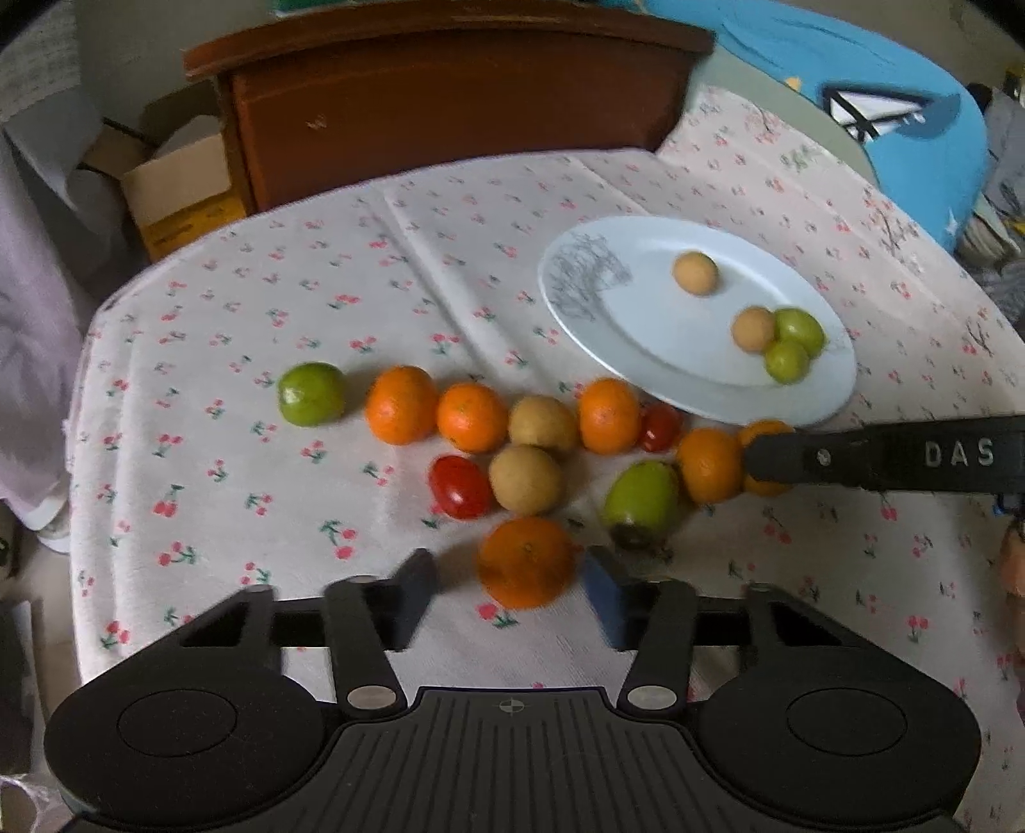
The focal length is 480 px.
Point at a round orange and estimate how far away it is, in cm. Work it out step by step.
Pixel: (524, 562)
Endpoints: (477, 570), (573, 555)
Size in the image = sqrt((573 - 477)**2 + (570 - 555)**2) = 97 px
Physical size ~ 3.2 cm
Distance from the camera = focal length * physical size / size in the image = 480 * 3.2 / 97 = 15.8 cm
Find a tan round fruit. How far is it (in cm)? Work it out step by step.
Pixel: (528, 484)
Endpoints: (489, 480), (564, 480)
Size in the image = 564 - 489 = 75 px
Physical size ~ 2.7 cm
Distance from the camera = focal length * physical size / size in the image = 480 * 2.7 / 75 = 17.3 cm
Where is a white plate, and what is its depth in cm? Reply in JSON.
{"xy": [610, 288], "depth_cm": 26.9}
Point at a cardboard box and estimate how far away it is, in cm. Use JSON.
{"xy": [179, 195], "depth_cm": 35.5}
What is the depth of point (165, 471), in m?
0.180
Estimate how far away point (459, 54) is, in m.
0.288
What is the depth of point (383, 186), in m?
0.342
